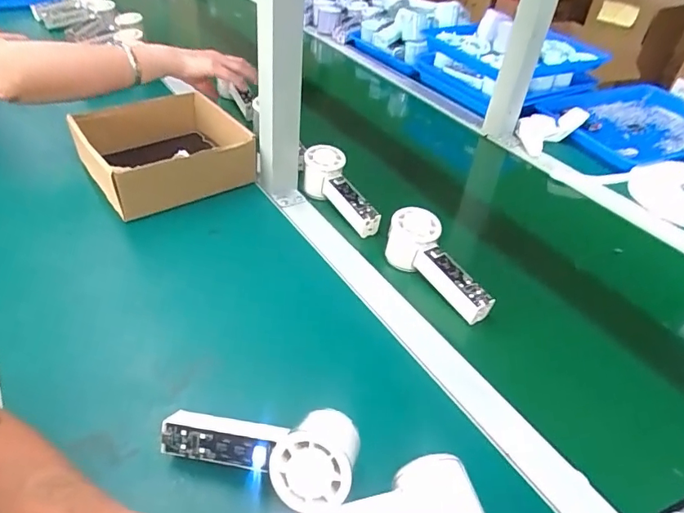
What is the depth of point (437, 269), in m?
0.541
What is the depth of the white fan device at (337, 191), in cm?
65.9
